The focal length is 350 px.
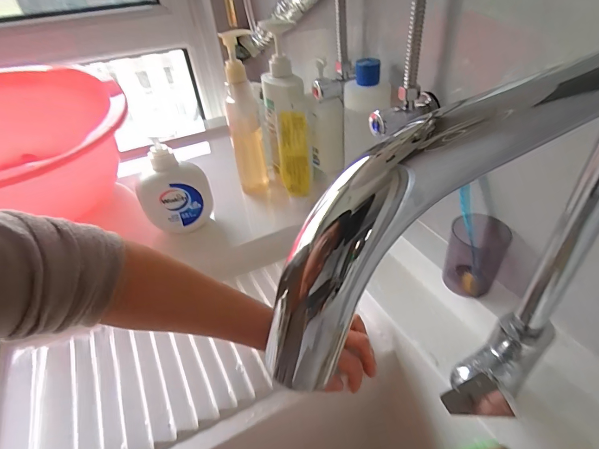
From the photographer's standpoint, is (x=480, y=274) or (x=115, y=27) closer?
(x=480, y=274)

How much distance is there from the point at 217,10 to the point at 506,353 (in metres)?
1.012

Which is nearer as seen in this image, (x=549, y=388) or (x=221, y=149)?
(x=549, y=388)

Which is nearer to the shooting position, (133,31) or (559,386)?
(559,386)

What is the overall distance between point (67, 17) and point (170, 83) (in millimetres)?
310

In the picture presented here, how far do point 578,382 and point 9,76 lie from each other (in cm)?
106.1

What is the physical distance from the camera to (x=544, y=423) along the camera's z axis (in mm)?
324

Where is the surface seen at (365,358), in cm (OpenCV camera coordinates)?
(7.9, 15.9, 41.1)

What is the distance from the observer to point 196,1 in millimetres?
956

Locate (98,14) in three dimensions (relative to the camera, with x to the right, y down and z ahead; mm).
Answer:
(-453, -477, 835)

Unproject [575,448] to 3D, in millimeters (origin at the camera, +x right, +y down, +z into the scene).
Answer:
(254, 207, 304)

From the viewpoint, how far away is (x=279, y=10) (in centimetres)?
64.2

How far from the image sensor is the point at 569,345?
34.4cm

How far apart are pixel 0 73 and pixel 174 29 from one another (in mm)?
380

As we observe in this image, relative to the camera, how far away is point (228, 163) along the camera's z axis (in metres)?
1.187

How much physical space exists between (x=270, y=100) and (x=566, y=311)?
20.22 inches

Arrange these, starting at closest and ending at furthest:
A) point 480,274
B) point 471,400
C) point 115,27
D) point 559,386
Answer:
point 471,400 < point 559,386 < point 480,274 < point 115,27

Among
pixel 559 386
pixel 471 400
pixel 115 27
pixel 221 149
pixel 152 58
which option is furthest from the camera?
pixel 221 149

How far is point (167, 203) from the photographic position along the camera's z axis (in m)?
0.560

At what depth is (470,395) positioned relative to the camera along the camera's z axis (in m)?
0.267

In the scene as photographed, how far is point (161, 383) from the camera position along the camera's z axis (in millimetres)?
402

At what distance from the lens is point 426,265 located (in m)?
0.458

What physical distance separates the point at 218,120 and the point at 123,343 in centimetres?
68.6
